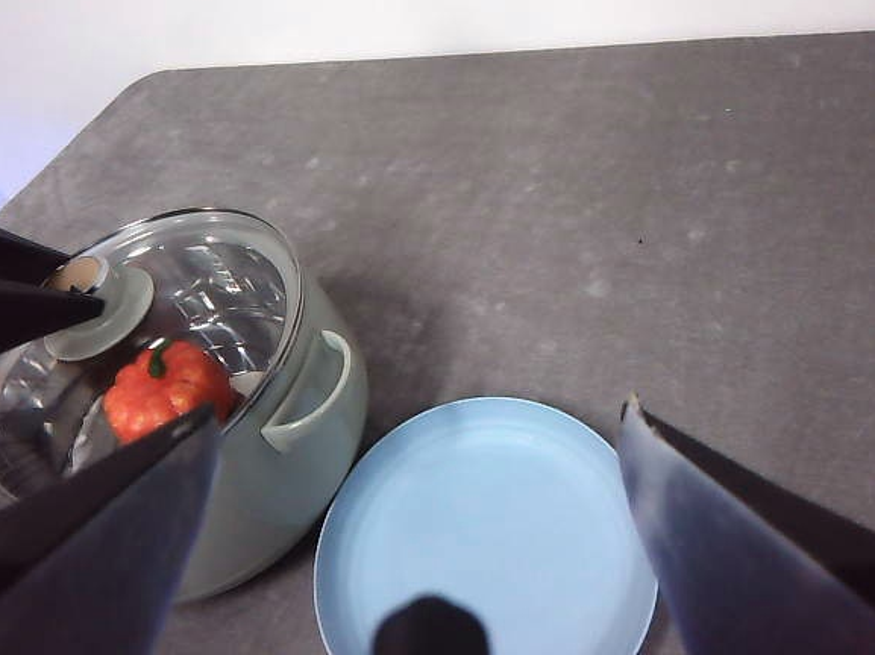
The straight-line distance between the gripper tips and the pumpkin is 35.3 centimeters.
